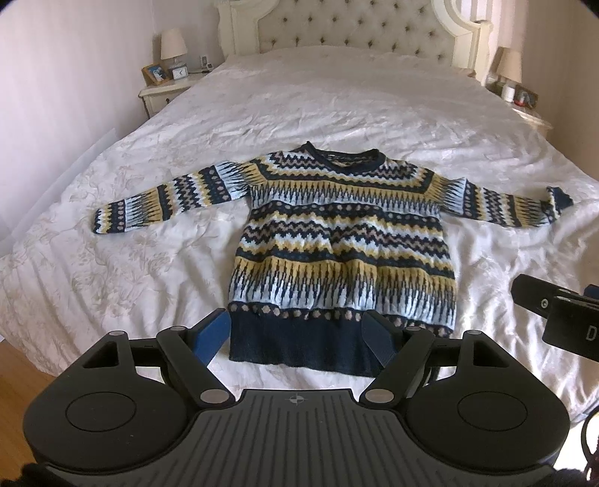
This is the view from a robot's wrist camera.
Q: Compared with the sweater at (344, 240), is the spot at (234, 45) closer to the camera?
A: no
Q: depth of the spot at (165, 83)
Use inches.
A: ~57.6 inches
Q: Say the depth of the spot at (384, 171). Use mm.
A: ~590 millimetres
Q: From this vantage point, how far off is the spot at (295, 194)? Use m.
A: ~0.534 metres
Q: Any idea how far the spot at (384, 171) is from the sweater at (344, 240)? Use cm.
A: ~25.4 centimetres
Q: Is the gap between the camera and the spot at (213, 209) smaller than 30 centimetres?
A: no
